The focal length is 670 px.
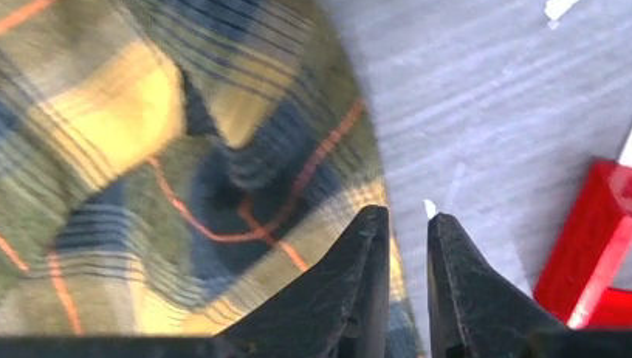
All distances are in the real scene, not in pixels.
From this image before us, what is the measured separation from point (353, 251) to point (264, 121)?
0.04 meters

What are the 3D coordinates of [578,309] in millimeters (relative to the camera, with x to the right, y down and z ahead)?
(86, 43, 211)

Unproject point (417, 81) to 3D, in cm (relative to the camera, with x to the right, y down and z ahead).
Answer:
(3.2, -3.0, 20.6)

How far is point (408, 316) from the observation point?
0.26 meters

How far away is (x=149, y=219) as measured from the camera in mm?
219

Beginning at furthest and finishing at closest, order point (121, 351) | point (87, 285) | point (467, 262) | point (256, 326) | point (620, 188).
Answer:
point (87, 285) > point (620, 188) > point (467, 262) > point (256, 326) > point (121, 351)

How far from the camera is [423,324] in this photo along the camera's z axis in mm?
261

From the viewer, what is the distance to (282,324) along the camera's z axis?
0.286ft

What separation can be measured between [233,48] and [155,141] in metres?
0.09

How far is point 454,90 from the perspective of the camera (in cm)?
20.6

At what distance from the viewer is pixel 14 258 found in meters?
0.24

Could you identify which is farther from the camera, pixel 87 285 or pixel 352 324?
pixel 87 285

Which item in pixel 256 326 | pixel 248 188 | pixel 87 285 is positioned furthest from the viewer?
pixel 87 285

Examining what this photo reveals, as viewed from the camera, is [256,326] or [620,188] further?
[620,188]

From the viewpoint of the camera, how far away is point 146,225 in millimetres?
224

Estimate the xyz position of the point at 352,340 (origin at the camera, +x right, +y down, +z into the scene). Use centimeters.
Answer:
(0.5, 2.0, 8.4)

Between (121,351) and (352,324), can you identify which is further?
(352,324)

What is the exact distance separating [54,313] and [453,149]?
156mm

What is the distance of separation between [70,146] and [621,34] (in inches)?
6.90

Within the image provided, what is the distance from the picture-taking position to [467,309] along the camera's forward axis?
0.289 feet

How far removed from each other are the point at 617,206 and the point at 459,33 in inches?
2.83

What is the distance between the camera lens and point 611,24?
0.19m

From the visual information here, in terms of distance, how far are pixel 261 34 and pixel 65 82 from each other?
0.10 m
